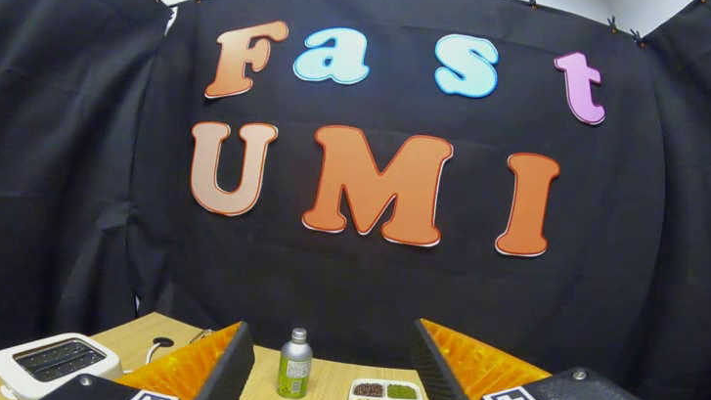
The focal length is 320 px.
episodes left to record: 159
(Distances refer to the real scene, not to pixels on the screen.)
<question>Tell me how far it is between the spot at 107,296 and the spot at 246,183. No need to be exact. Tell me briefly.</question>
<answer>Roughly 76cm in a straight line.</answer>
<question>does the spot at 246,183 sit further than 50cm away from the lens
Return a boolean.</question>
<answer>true</answer>
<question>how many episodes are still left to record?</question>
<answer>159 episodes</answer>
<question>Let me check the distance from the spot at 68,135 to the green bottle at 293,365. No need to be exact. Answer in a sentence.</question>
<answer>I'd say 105cm.</answer>
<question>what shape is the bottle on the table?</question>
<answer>it's a cylinder that narrows to a capped neck at the top.</answer>
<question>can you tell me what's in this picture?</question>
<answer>a gripper with two orange and black fingers faces a wooden table holding a bottle, a white appliance with a slot and a small white dish, with big colorful letters on a dark curtain behind.</answer>
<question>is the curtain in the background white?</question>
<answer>no, the curtain is black.</answer>
